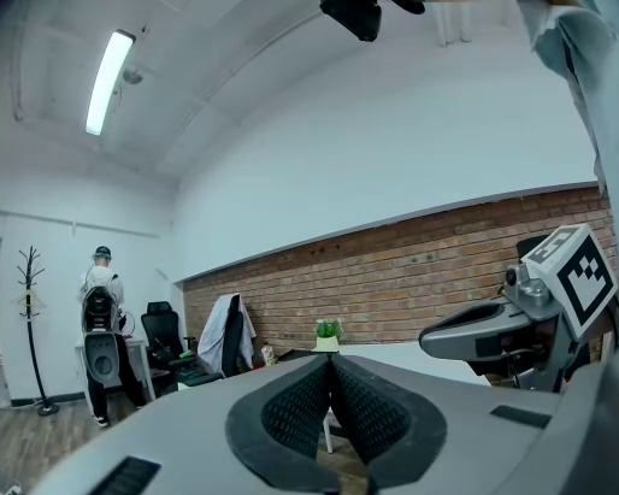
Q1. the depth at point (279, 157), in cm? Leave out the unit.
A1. 145.3

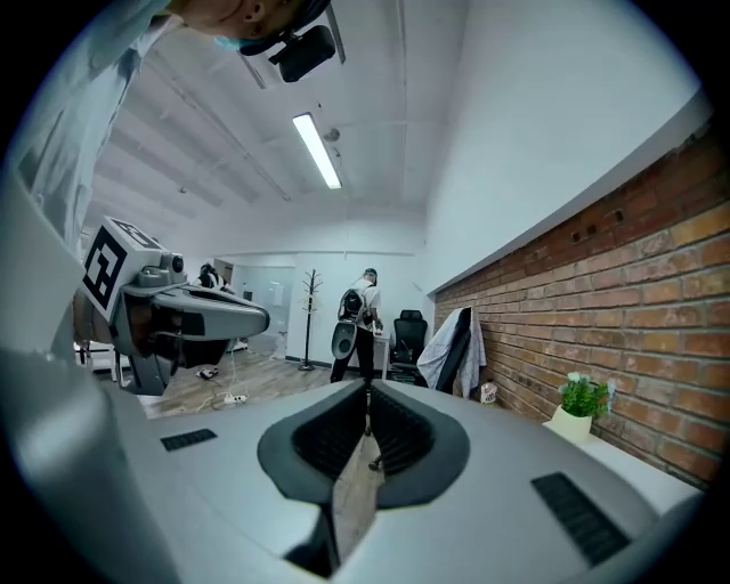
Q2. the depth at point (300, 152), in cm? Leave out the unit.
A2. 215.0

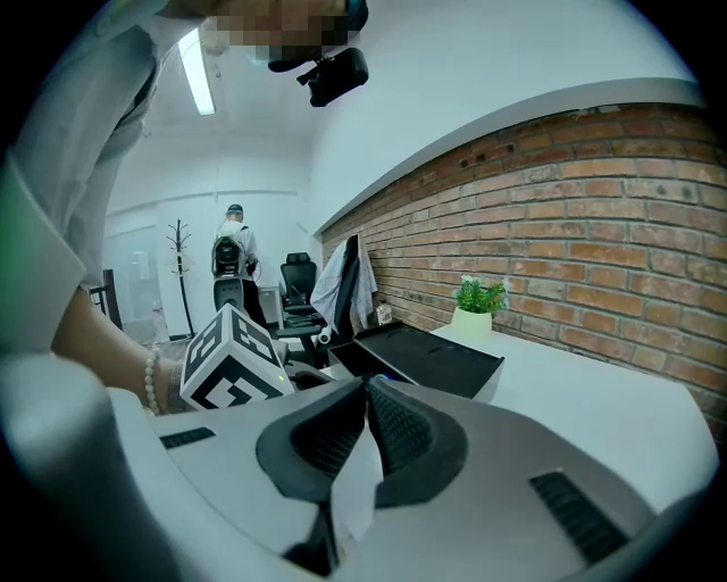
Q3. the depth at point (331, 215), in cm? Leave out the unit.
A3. 158.4

